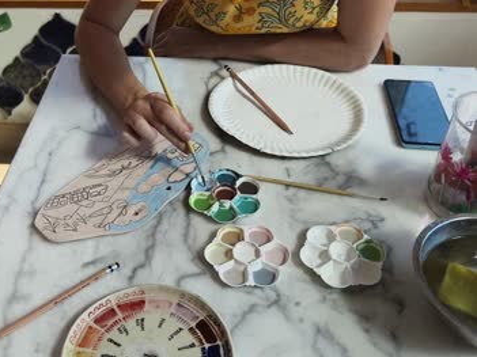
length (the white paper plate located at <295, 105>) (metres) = 0.218
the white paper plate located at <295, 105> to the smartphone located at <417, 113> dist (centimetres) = 16.6
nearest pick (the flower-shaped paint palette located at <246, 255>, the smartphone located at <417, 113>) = flower-shaped paint palette
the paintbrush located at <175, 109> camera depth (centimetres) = 127.9
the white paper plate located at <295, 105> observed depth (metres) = 1.336
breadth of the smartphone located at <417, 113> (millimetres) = 70
